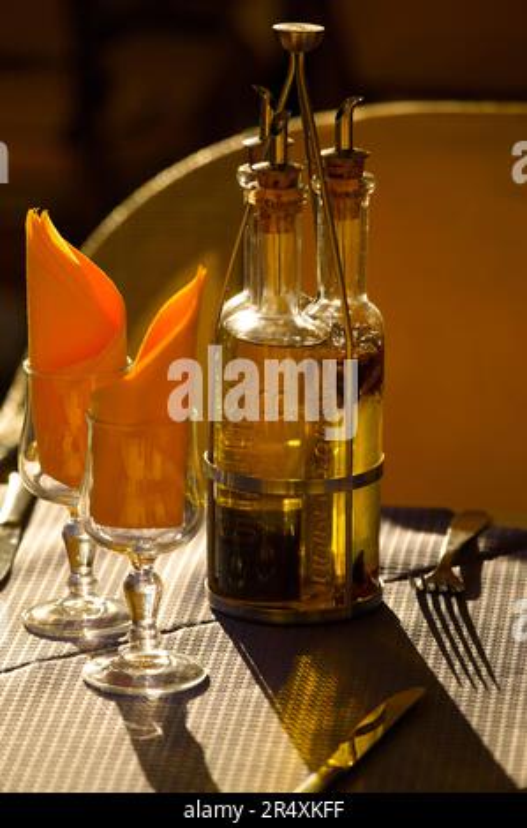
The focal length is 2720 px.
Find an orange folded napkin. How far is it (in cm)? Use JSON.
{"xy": [69, 344], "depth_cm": 141.3}
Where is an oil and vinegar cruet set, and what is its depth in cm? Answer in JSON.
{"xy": [316, 346], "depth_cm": 139.7}
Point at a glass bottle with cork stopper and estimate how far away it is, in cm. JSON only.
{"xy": [268, 441], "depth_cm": 140.4}
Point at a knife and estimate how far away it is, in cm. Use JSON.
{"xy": [362, 740], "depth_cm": 127.9}
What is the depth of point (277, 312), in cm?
139.6
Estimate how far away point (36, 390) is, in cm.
141.2
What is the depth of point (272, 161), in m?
1.37
